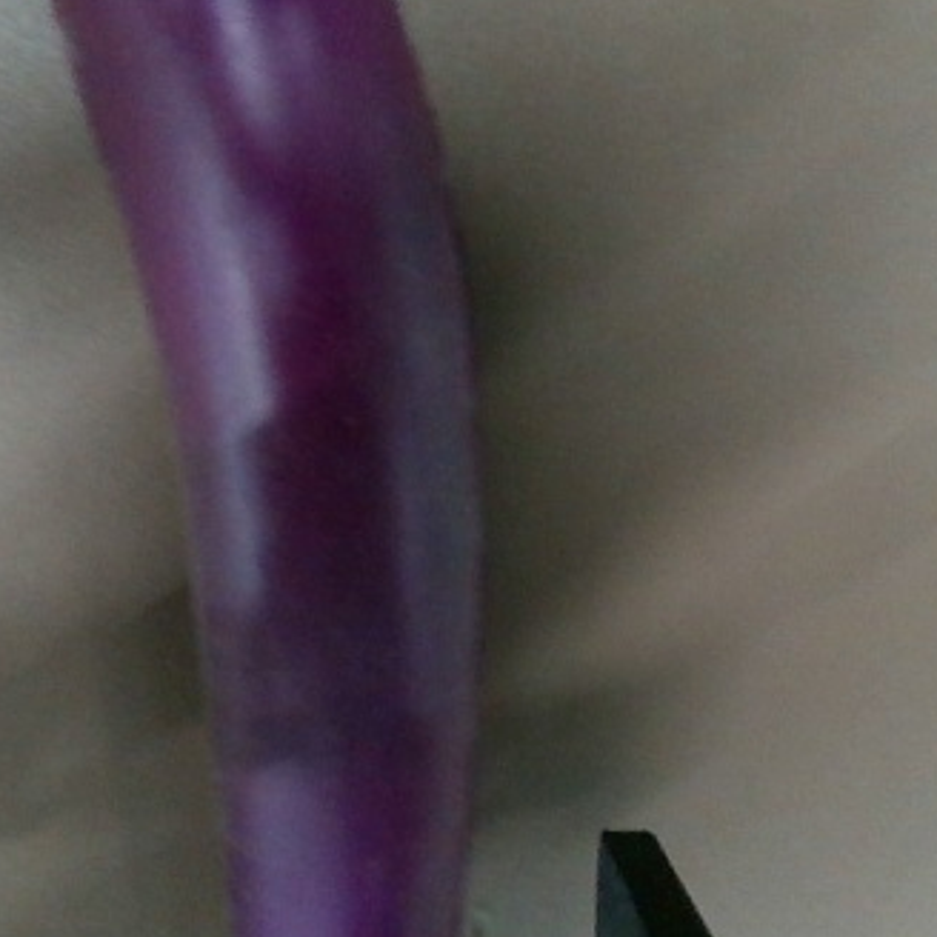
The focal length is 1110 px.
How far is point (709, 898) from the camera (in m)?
0.218
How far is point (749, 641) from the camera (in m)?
0.204
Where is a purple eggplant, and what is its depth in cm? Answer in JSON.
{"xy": [258, 107], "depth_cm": 12.3}
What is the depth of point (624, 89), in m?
0.172
